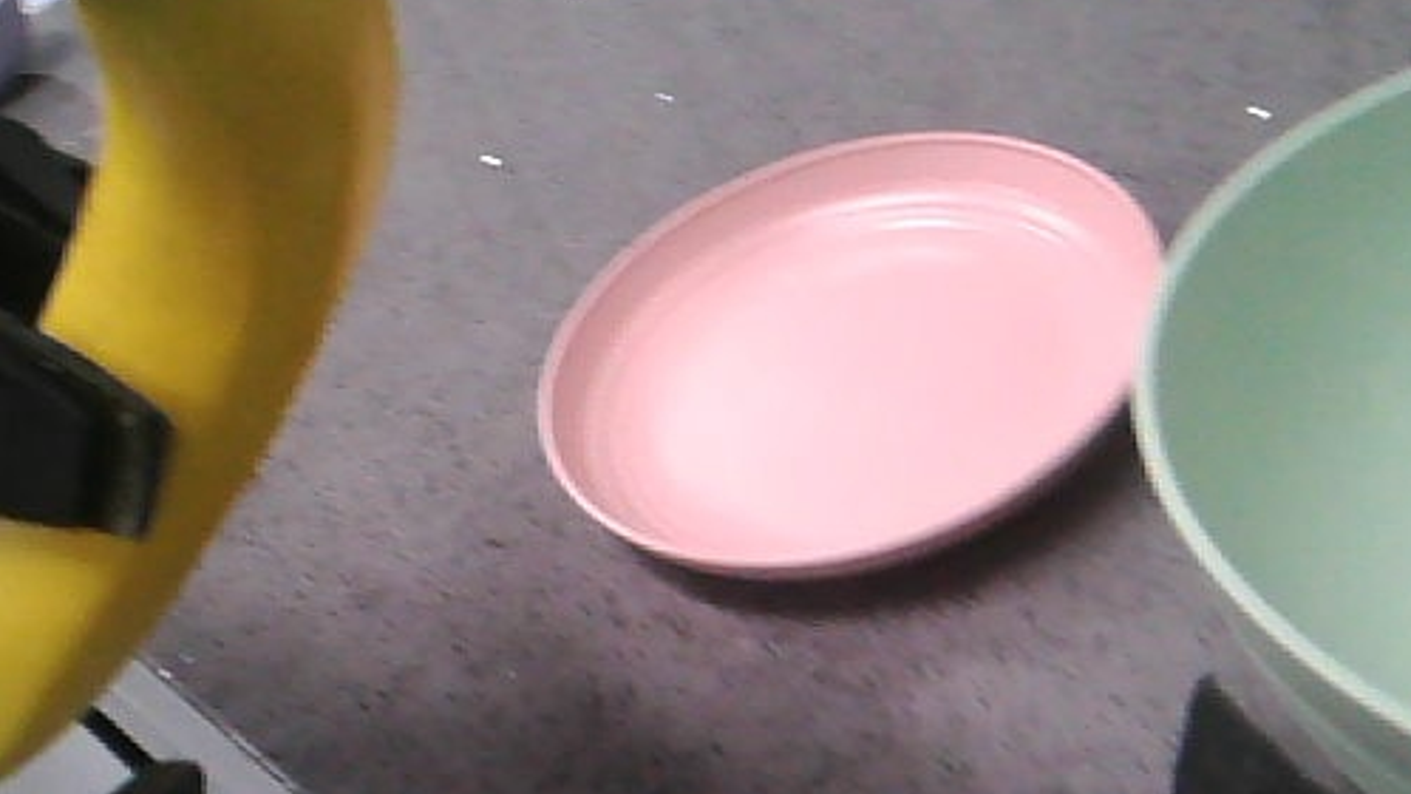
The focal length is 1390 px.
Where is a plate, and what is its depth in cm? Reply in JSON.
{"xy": [868, 338], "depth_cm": 46.0}
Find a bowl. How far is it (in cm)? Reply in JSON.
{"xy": [1361, 404], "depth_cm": 31.9}
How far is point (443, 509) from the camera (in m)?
0.474
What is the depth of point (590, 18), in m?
0.725
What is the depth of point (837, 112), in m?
0.577
